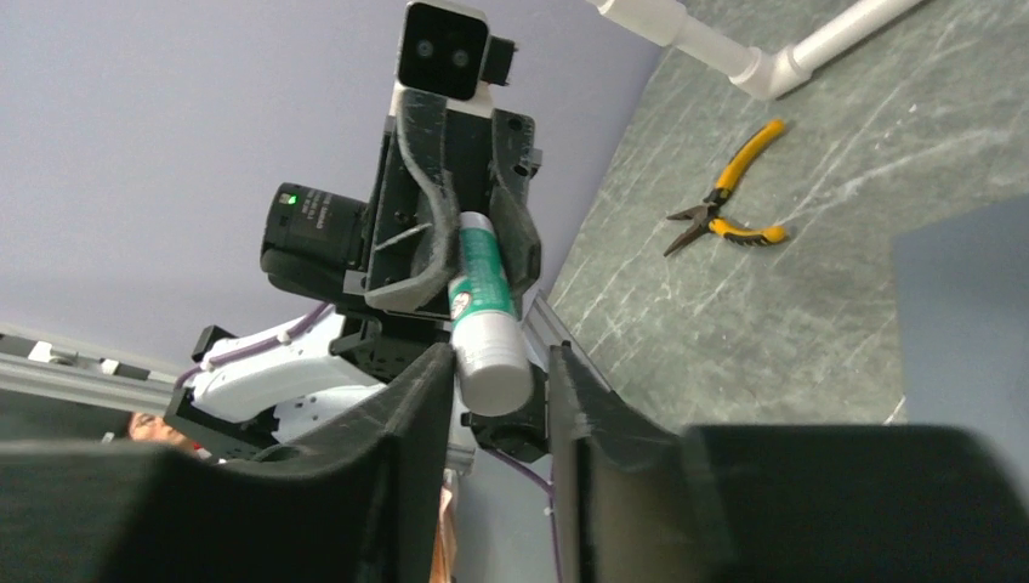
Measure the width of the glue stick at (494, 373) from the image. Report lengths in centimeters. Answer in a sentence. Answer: The real width of the glue stick at (494, 373) is roughly 1.8 cm.
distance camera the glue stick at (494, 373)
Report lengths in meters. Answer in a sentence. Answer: The estimated depth of the glue stick at (494, 373) from the camera is 0.133 m.
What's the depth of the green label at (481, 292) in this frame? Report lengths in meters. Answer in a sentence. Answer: The range from the camera to the green label at (481, 292) is 0.156 m.
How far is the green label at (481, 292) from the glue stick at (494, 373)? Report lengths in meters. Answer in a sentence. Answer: The distance from the green label at (481, 292) to the glue stick at (494, 373) is 0.031 m.
